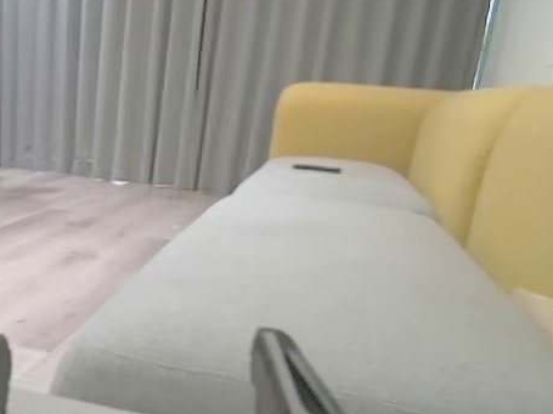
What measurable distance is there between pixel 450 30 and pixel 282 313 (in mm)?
3294

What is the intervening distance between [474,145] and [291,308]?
44.36 inches

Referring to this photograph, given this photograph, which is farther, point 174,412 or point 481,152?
point 481,152

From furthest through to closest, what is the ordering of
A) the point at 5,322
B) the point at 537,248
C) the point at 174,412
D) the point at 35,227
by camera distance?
the point at 35,227 > the point at 5,322 > the point at 537,248 > the point at 174,412

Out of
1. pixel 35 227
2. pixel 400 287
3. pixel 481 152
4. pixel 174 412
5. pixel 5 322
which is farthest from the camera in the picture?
pixel 35 227

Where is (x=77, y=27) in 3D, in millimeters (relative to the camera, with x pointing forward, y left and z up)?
(3810, 1250, 1145)

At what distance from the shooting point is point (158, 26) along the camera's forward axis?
378.0 centimetres

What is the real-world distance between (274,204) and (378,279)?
1.814 ft

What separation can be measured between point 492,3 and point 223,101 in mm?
1467

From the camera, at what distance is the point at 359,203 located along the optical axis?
1550 millimetres

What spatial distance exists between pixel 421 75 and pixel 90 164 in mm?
2036

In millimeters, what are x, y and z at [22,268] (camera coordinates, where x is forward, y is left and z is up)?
(1840, 819, -190)

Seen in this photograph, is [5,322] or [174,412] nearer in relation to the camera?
[174,412]

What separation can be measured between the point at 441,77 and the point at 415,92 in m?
0.88

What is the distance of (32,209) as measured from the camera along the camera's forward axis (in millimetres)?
2782

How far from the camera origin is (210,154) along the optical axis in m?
3.89

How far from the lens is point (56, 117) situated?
390.3 centimetres

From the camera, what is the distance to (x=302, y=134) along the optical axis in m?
2.94

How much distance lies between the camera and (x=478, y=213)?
1546 millimetres

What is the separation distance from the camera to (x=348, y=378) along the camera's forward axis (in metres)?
0.59

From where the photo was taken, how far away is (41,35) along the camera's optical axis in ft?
12.58

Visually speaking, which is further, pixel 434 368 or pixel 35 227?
pixel 35 227

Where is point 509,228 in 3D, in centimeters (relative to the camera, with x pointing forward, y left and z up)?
(125.7, -42.3, -4.9)
